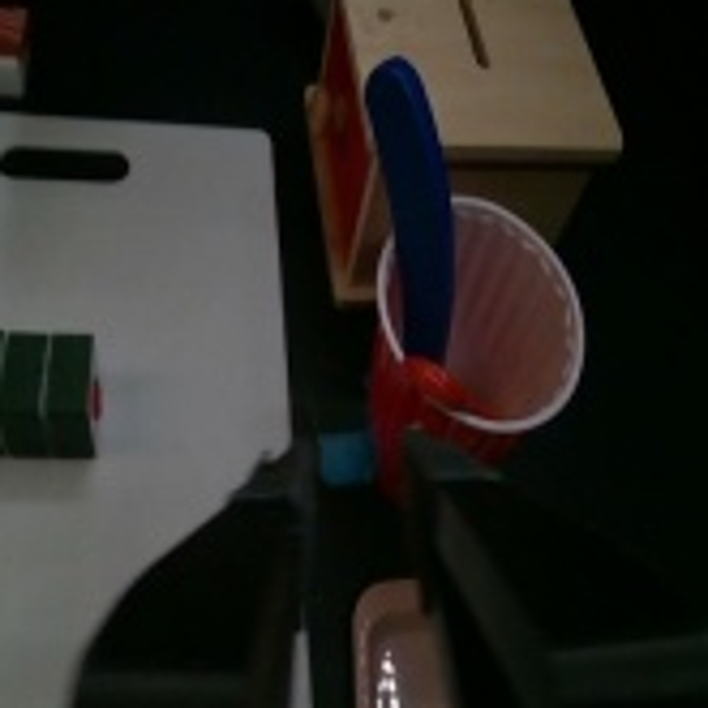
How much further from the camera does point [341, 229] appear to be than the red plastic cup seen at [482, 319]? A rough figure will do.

0.06m.

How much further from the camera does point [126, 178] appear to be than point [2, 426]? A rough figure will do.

0.12m.

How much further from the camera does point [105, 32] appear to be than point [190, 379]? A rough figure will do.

0.12m.

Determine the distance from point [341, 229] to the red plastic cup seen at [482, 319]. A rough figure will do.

0.10m.

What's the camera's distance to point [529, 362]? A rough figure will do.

0.34m.

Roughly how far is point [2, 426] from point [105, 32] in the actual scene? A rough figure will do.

0.27m.

